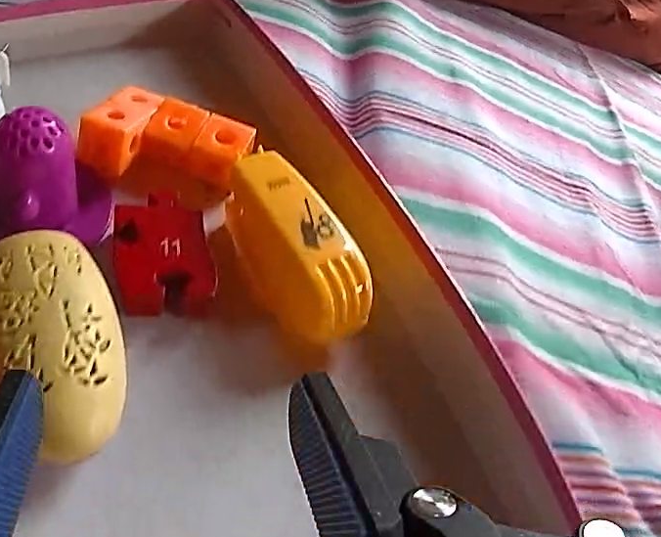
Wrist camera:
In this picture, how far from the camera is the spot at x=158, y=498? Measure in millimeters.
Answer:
about 159 millimeters
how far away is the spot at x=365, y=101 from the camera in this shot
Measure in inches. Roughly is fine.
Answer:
about 12 inches
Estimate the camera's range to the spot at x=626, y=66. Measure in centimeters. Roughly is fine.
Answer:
about 49 centimeters
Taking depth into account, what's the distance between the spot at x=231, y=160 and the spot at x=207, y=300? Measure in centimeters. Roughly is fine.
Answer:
about 6 centimeters
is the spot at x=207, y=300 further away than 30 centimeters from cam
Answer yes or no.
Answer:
no
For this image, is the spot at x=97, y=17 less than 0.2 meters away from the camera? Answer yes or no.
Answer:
no
